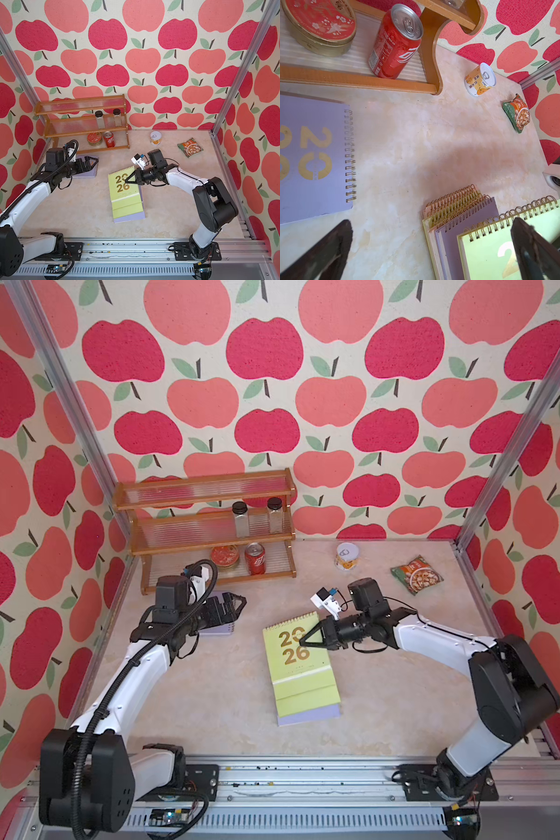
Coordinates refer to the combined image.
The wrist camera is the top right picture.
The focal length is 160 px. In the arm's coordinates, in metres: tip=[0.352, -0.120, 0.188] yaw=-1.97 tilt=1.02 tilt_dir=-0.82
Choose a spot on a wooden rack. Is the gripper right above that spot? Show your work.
Wooden rack: pixel (317, 75)
Spot straight below the gripper: (362, 218)
Gap right in the picture ≈ -0.100 m
Gap up in the picture ≈ 0.179 m
Picture right, in the arm's axes = (cos(yaw), sin(yaw)) = (cos(-1.97), sin(-1.97)) = (-0.389, -0.921)
Picture up, in the arm's axes = (-sin(yaw), cos(yaw)) = (0.921, -0.389)
Move = gap right × picture right + gap up × picture up = -0.100 × (-0.389, -0.921) + 0.179 × (0.921, -0.389) = (0.204, 0.022) m
Target = tip + move = (0.352, -0.120) + (0.204, 0.022) = (0.556, -0.098) m
Distance to move = √(0.204² + 0.022²) = 0.205 m
Lined up (within 0.02 m)? 0.205 ≥ 0.02, so no
